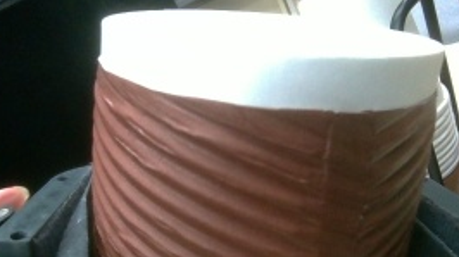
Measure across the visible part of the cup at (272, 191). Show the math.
Actual size ≈ 6.0 cm
Edge pixels: (93, 188), (419, 195)
Apparent size = sqrt((419 - 93)^2 + (195 - 188)^2) = 326 px
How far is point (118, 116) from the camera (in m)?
0.062
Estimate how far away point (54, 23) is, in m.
1.335
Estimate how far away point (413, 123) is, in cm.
5.9
